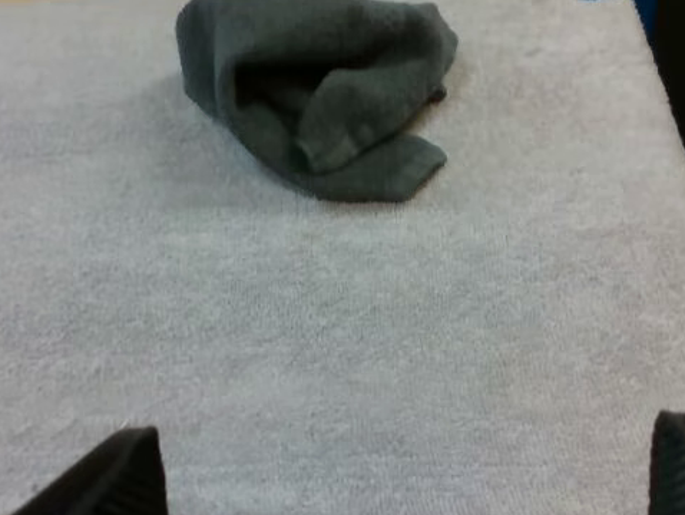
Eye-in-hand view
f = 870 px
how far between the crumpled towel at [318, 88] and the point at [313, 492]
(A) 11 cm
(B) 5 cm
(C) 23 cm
C
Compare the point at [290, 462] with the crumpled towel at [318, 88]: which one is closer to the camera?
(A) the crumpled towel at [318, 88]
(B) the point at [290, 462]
B
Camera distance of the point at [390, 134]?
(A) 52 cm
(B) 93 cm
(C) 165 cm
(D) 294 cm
A
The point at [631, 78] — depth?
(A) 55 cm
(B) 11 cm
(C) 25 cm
A
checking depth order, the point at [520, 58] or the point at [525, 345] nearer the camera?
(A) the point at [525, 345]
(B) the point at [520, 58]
A
